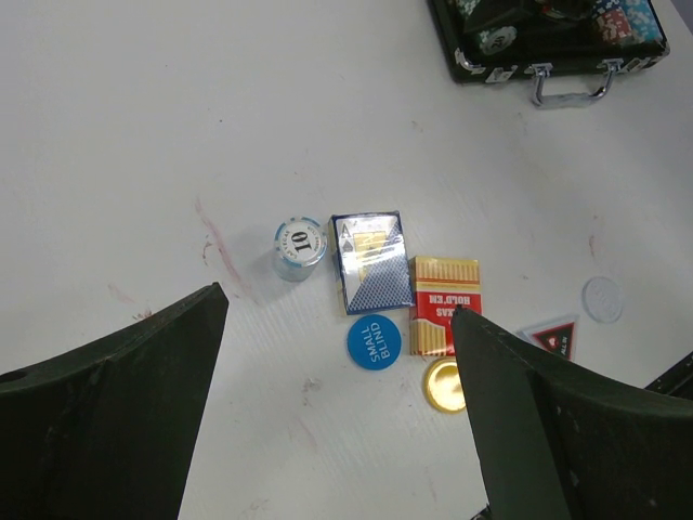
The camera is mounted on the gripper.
**Question:** Do we move right or left to line up with the yellow disc?
**Answer:** right

**Question:** whats the distance gripper tips -> the black briefcase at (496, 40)
(Unit: inches) Roughly is fine.
**Answer:** 17 inches

**Question:** What's the approach distance from the fingertips to the yellow disc in inches? Roughly is fine.
**Answer:** 3 inches

